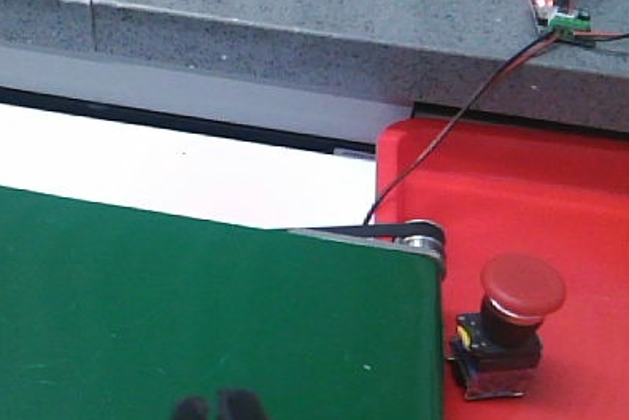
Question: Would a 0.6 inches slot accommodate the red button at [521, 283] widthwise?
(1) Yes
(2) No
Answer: 2

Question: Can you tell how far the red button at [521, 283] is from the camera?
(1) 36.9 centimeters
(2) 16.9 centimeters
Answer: 1

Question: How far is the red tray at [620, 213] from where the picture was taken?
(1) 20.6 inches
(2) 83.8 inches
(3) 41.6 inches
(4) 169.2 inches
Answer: 1

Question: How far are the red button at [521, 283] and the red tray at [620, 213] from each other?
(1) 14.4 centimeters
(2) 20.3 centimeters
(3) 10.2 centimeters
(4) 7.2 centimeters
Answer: 2

